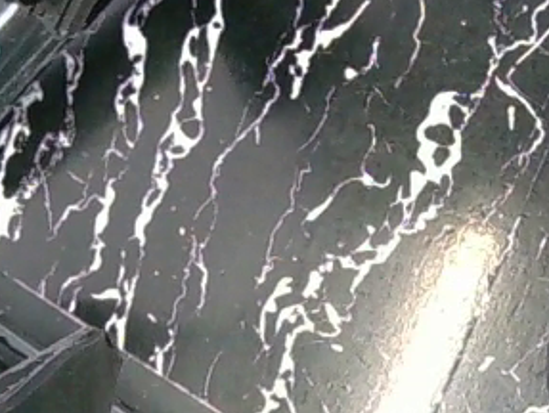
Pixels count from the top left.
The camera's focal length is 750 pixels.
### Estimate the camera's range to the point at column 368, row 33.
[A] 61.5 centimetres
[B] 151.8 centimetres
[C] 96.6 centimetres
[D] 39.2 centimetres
D

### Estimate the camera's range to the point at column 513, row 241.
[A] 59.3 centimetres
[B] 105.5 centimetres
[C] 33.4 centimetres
C

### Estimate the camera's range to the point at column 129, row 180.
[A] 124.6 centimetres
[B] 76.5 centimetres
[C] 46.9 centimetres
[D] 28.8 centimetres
C

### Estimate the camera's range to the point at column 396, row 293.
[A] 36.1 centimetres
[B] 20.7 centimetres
A

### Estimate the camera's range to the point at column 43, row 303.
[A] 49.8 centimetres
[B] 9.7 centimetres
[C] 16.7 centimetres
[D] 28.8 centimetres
A

